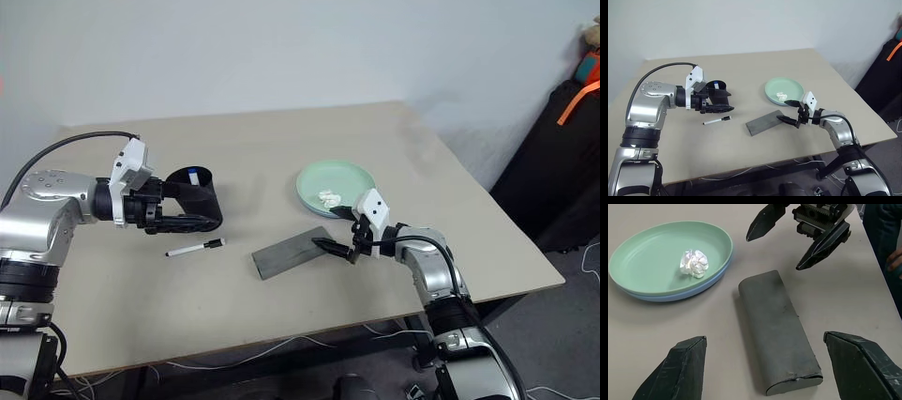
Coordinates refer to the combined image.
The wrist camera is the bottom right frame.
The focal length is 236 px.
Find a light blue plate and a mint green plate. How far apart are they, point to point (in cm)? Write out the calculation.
Light blue plate: at (662, 298), depth ≈ 31.1 cm
Mint green plate: at (671, 257), depth ≈ 38.0 cm
Difference across the image ≈ 7.2 cm
Depth difference = 38.0 - 31.1 = 6.9 cm
Straight-line distance = √(difference across the image² + depth difference²) = √(7.2² + 6.9²) = 10.0 cm
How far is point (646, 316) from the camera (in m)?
0.32
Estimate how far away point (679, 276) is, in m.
0.35
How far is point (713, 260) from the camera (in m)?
0.37
